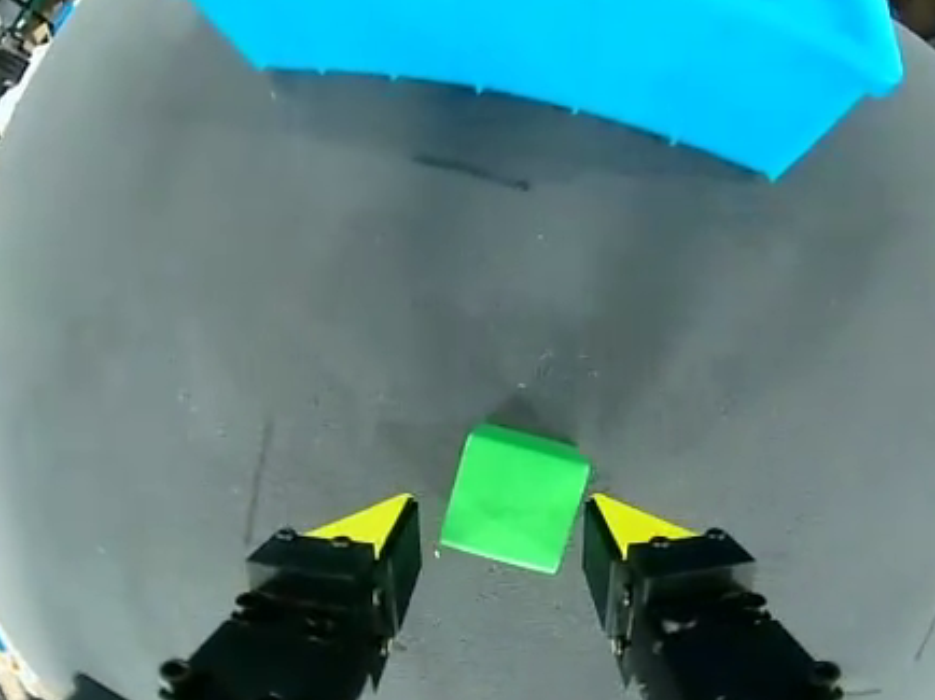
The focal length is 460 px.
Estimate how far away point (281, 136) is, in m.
0.143
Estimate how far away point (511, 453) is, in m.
0.099
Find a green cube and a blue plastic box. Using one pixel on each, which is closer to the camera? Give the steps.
Green cube: pixel (518, 481), depth ~ 9.8 cm
Blue plastic box: pixel (690, 1), depth ~ 7.4 cm
Depths: 7.4 < 9.8
Answer: blue plastic box
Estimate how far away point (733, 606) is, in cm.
6.5
